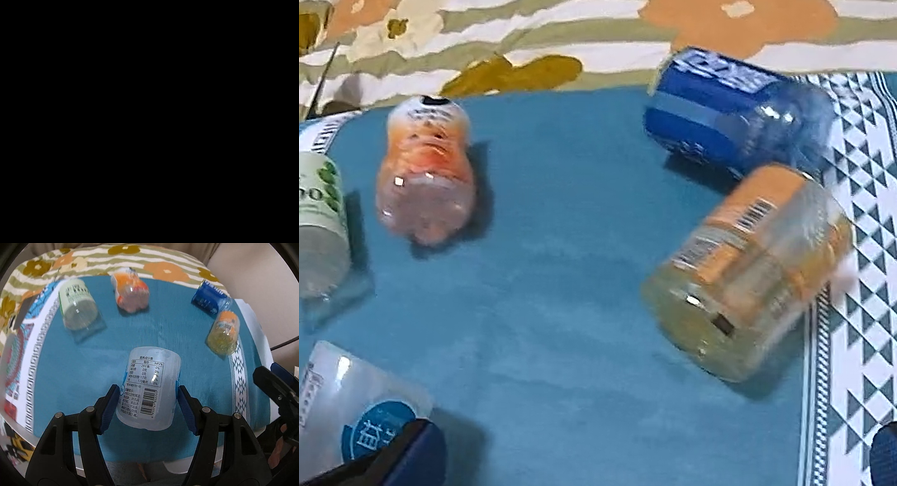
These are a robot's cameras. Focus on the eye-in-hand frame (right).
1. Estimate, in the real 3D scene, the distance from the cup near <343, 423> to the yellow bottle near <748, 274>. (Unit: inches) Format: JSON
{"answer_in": 6.4}
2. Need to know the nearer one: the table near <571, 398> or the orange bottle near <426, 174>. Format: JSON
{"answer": "table"}
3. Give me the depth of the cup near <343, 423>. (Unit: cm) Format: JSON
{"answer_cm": 16.5}
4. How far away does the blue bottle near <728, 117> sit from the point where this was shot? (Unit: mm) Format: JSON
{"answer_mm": 235}
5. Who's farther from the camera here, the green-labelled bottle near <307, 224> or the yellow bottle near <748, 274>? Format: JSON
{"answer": "green-labelled bottle"}
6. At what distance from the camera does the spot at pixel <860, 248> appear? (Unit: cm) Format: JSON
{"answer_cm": 23.6}
